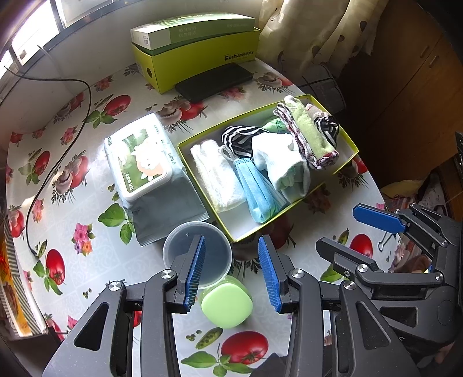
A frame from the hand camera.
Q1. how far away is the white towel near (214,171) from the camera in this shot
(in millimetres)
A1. Maybe 232mm.

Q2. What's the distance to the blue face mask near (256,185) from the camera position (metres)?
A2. Depth: 0.220m.

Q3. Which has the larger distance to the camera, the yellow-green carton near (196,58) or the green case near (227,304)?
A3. The farther one is the yellow-green carton.

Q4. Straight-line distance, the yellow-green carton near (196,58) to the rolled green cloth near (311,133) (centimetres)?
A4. They're about 27.7cm apart.

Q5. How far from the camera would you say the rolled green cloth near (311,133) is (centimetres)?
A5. About 20.2cm from the camera.

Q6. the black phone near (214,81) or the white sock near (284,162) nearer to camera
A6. Looks like the white sock.

